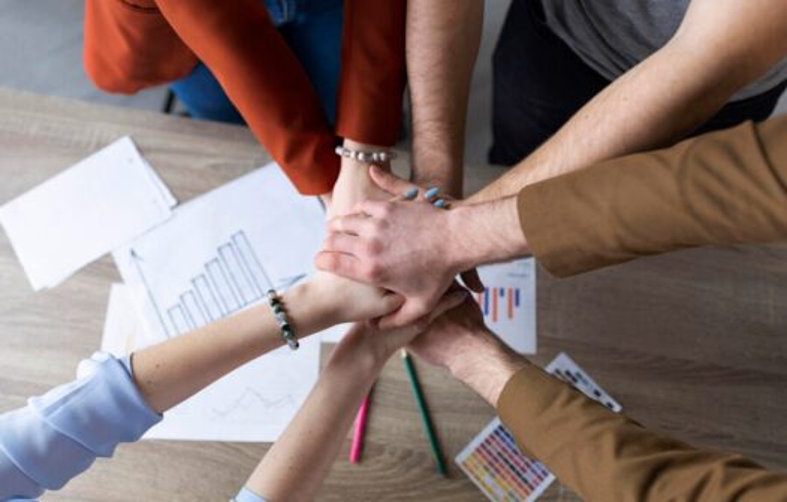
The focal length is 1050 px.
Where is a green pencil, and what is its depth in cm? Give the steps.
Position in the image: (424, 413)
Opposite edges: (403, 348), (445, 475)
Size in pixels = sqrt((445 - 403)**2 + (475 - 348)**2) = 134 px
Real size ~ 14.7 cm
Depth = focal length * real size / size in pixels = 1050 * 14.7 / 134 = 115.2 cm
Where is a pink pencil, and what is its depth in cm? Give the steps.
Position in the image: (359, 429)
Opposite edges: (353, 462), (370, 389)
Size in pixels = sqrt((370 - 353)**2 + (462 - 389)**2) = 75 px
Real size ~ 8.2 cm
Depth = focal length * real size / size in pixels = 1050 * 8.2 / 75 = 114.8 cm
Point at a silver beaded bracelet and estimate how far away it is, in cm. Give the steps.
Position in the image: (365, 156)
Opposite edges: (335, 151), (395, 157)
Size in pixels = sqrt((395 - 335)**2 + (157 - 151)**2) = 60 px
Real size ~ 6.9 cm
Depth = focal length * real size / size in pixels = 1050 * 6.9 / 60 = 120.8 cm
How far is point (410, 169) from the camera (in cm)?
126.0
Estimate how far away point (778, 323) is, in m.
1.22
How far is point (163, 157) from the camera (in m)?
1.26
